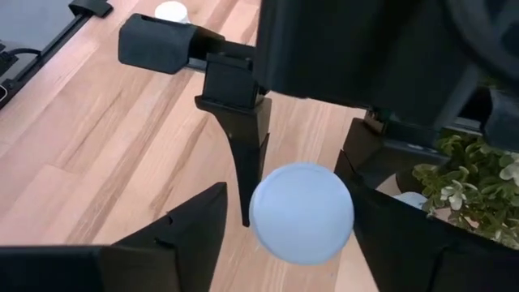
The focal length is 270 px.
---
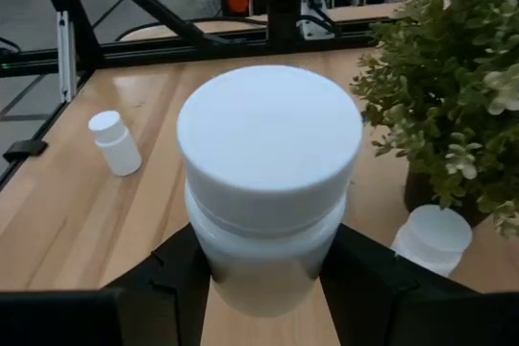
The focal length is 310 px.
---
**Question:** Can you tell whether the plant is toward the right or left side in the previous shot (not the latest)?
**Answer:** right

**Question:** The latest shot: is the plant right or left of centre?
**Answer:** right

